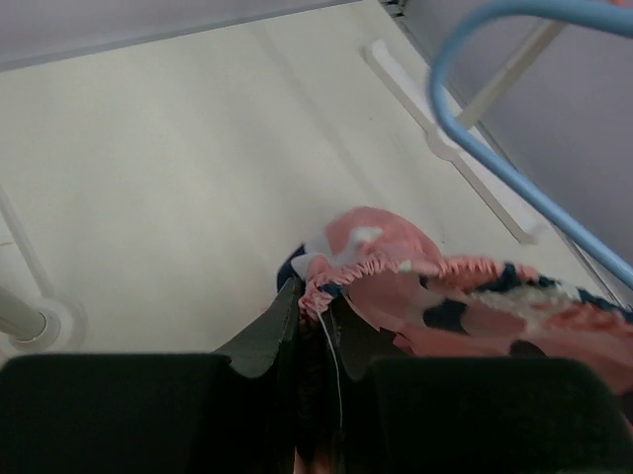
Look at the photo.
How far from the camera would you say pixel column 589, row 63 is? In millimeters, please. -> 505 millimeters
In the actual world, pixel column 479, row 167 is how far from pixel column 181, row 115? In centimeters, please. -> 40.2 centimeters
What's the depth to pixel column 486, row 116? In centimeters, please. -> 64.9 centimeters
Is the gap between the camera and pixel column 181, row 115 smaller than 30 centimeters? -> no
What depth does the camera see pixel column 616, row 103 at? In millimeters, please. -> 498 millimeters
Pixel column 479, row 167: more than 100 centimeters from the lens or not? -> no
